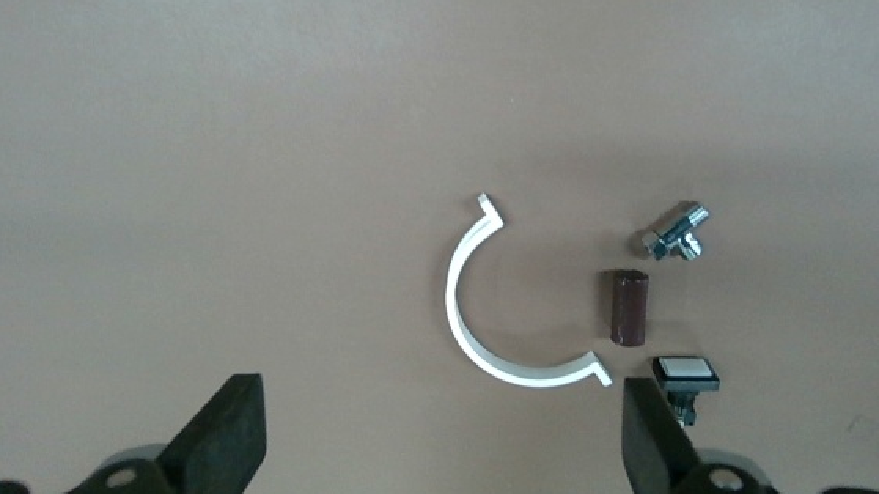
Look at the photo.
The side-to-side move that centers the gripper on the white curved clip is 43 mm to the right.
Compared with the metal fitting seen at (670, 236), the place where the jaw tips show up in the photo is lower.
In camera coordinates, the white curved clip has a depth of 533 mm.
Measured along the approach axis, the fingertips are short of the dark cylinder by 351 mm.
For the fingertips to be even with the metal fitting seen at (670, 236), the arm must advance 348 mm.
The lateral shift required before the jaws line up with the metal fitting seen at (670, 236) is 169 mm to the right.
